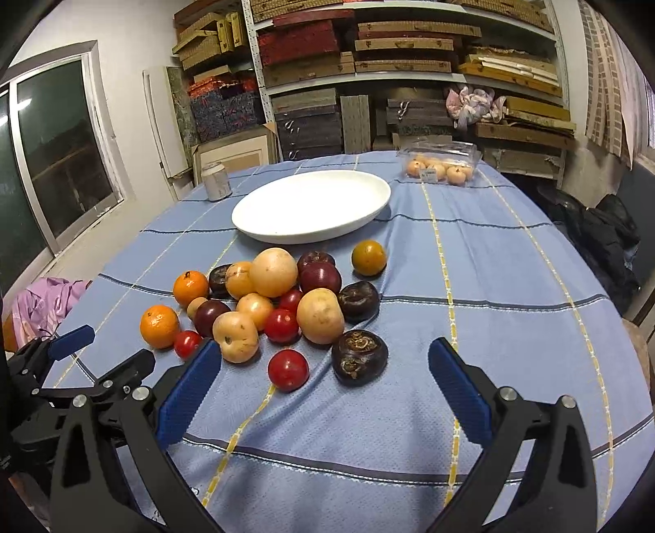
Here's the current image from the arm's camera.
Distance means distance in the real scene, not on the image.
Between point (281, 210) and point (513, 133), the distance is 136 centimeters.
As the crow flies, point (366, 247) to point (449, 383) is 19 centimeters.
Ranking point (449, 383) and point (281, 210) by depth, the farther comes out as point (281, 210).
